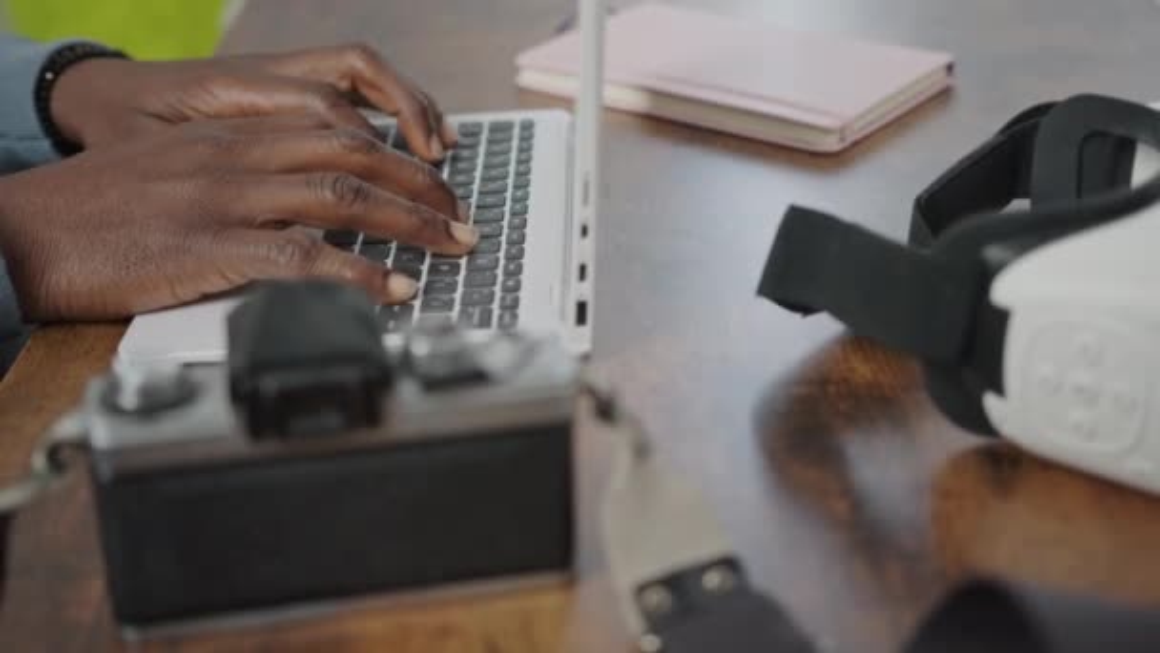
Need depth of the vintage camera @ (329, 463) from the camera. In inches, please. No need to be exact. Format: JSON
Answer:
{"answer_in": 27}
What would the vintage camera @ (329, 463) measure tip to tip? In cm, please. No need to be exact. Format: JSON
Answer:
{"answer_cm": 13}
